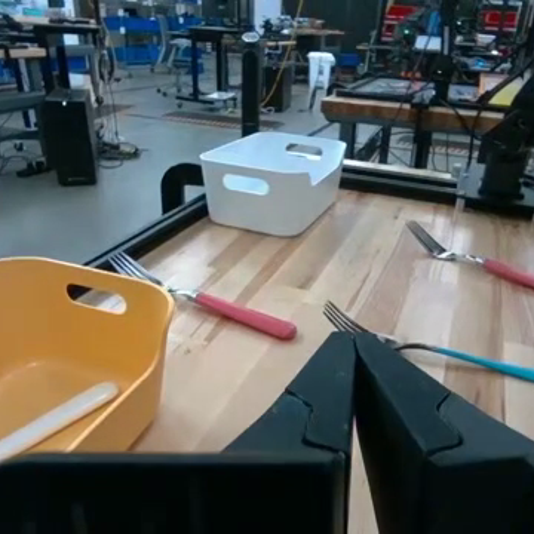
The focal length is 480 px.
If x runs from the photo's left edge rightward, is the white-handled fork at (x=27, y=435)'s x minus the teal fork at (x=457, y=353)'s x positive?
No
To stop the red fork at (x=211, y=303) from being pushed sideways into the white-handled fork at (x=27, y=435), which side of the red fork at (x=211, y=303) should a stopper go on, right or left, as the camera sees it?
Left
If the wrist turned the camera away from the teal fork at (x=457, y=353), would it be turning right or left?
Left
